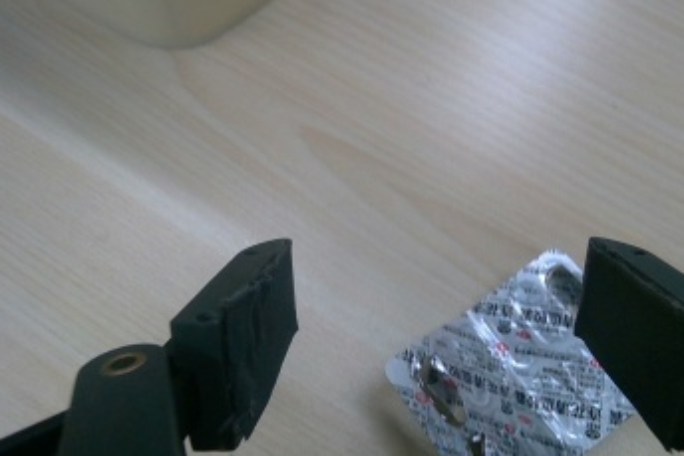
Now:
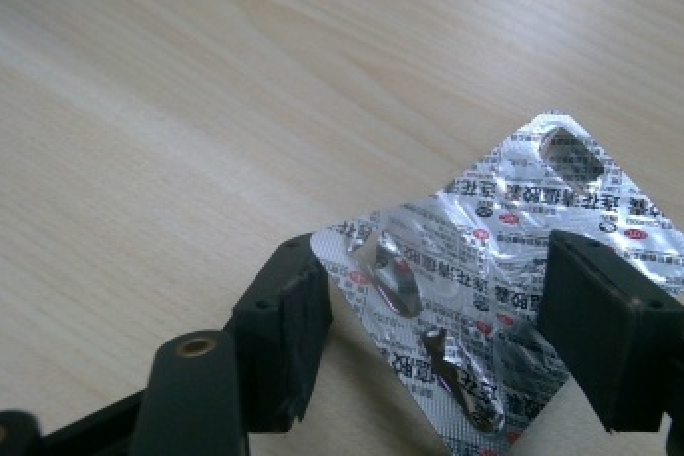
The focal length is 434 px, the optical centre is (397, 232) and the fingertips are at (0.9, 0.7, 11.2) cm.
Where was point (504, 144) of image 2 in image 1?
[518, 275]
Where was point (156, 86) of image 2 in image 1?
[241, 211]
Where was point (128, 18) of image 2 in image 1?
[215, 149]
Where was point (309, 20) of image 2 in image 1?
[359, 152]
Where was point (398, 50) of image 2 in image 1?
[432, 180]
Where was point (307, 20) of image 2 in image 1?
[358, 152]
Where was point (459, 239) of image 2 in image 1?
[485, 352]
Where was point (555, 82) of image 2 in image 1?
[557, 210]
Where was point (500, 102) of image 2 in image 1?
[513, 227]
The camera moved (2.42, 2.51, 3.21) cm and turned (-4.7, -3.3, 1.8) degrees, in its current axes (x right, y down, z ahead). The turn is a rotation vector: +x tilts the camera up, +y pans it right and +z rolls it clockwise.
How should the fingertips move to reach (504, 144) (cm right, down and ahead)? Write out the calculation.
Same point in image 1: (518, 275)
Lens distortion: small
With the camera's turn undone = (518, 275) rotated by (4.7, 3.3, -1.8) degrees = (546, 235)
Shift in y = 235 - 144 = 91 px
Pixels from centre = 235 - 232 = 3 px
Depth = (focal length * move down - pixels from centre * move ahead) / shift = (434 * 2.51 - 3 * 3.21) / 91 = (1089.34 - 9.63) / 91 = 1079.71 / 91 = 11.9 cm
Right of the camera = (x - centre x) * depth / focal length = (504 - 397) * 11.9 / 434 = 2.9 cm
Down from the camera = (y - centre y) * depth / focal length = (144 - 232) * 11.9 / 434 = -2.4 cm
Offset = (right, down, depth) - fingertips = (2.9, -2.4, 11.9) - (0.9, 0.7, 11.2) = (2.0, -3.1, 0.7) cm
Between the fingers? no
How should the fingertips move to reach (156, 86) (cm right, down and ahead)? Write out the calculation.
Same point in image 1: (241, 211)
Lens distortion: small
With the camera's turn undone = (241, 211) rotated by (4.7, 3.3, -1.8) degrees = (267, 180)
Shift in x = 267 - 156 = 111 px
Pixels from centre = 267 - 397 = -130 px
Depth = (focal length * move right - pixels from centre * move ahead) / shift = (434 * 2.42 - (-130) * 3.21) / 111 = (1050.28 - (-417.3)) / 111 = 1467.58 / 111 = 13.2 cm
Right of the camera = (x - centre x) * depth / focal length = (156 - 397) * 13.2 / 434 = -7.3 cm
Down from the camera = (y - centre y) * depth / focal length = (86 - 232) * 13.2 / 434 = -4.4 cm
Offset = (right, down, depth) - fingertips = (-7.3, -4.4, 13.2) - (0.9, 0.7, 11.2) = (-8.2, -5.1, 2.0) cm
Between the fingers? no
